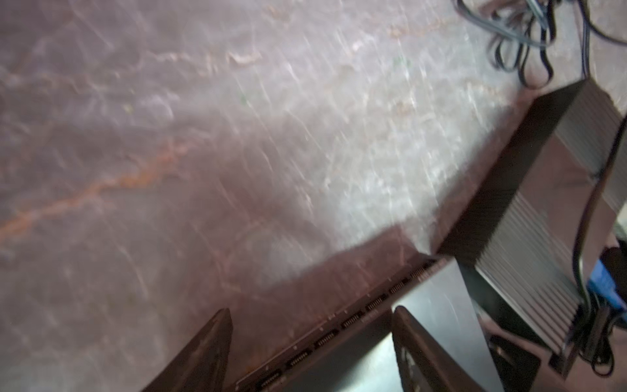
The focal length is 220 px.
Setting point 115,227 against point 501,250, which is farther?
point 501,250

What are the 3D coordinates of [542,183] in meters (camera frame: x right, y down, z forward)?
(0.128, -0.006, 0.122)

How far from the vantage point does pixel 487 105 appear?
0.149 m

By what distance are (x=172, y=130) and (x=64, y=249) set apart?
60 millimetres

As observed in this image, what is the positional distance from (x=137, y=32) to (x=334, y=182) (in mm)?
108

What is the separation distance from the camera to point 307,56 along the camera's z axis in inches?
4.53

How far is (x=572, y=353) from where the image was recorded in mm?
123

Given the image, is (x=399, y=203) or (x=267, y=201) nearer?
(x=267, y=201)

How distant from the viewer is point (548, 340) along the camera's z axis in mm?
116

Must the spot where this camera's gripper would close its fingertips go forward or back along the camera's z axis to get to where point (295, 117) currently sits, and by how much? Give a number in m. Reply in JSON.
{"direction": "forward", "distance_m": 0.019}

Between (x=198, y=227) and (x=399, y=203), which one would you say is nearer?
(x=198, y=227)

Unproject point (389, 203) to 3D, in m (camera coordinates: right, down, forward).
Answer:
(0.045, 0.005, 0.127)

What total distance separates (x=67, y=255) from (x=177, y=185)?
47 mm

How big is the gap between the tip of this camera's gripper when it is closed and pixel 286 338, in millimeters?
25

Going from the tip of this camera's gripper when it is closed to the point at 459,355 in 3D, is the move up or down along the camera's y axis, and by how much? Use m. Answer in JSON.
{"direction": "down", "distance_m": 0.021}

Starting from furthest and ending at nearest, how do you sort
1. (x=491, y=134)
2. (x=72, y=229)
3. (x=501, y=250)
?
1. (x=491, y=134)
2. (x=501, y=250)
3. (x=72, y=229)

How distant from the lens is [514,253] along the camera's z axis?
11.5 centimetres

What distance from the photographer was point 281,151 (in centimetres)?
11.1

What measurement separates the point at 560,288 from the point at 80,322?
23.1 cm

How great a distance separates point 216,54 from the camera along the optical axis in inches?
4.06

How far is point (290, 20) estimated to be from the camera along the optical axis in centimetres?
11.3

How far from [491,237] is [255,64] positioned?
144mm

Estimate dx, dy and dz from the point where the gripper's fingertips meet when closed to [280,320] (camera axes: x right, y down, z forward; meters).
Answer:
(-0.014, 0.008, 0.015)

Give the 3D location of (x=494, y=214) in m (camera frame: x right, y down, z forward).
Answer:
(0.100, 0.010, 0.120)

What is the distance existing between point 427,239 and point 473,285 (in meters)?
0.031

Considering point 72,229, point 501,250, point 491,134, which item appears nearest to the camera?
point 72,229

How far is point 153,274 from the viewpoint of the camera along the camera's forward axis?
9.5cm
